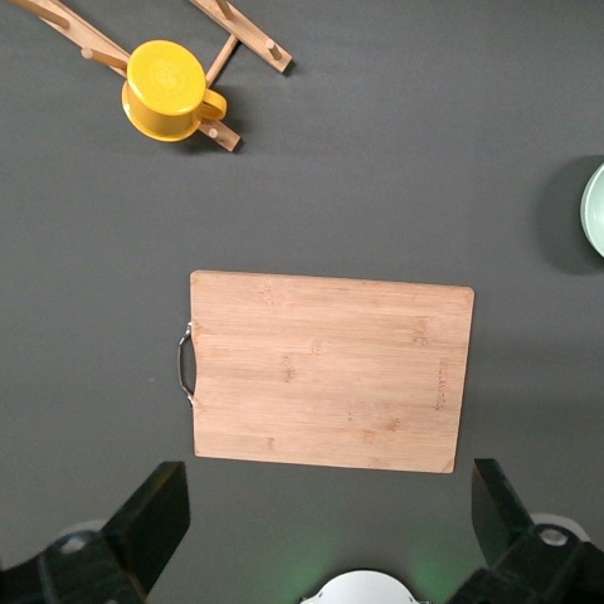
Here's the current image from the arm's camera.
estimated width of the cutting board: 32.8 cm
